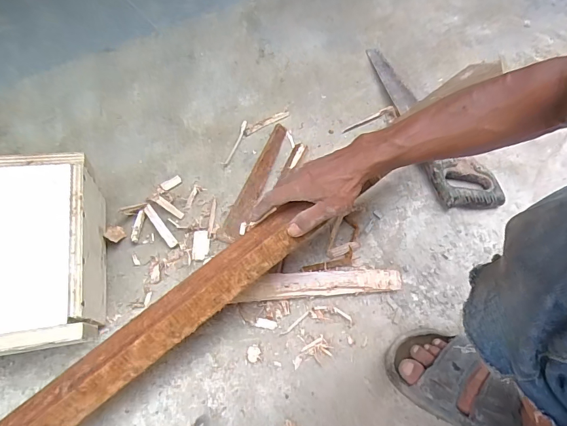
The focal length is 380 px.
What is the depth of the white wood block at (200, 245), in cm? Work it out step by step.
Edges: (202, 230), (199, 260)
Actual size ≈ 5.0 cm
Size in pixels = √((202 − 199)² + (260 − 230)²) = 30 px
Distance from the camera = focal length × actual size ÷ size in pixels = 380 × 5.0 ÷ 30 = 63.3 cm
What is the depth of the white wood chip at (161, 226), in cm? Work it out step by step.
Edges: (145, 206), (175, 247)
Actual size ≈ 8.3 cm
Size in pixels = √((175 − 145)² + (247 − 206)²) = 51 px
Distance from the camera = focal length × actual size ÷ size in pixels = 380 × 8.3 ÷ 51 = 61.8 cm
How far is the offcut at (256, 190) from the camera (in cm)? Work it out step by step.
Edges: (285, 128), (223, 241)
Actual size ≈ 23.2 cm
Size in pixels = √((285 − 223)² + (241 − 128)²) = 129 px
Distance from the camera = focal length × actual size ÷ size in pixels = 380 × 23.2 ÷ 129 = 68.3 cm
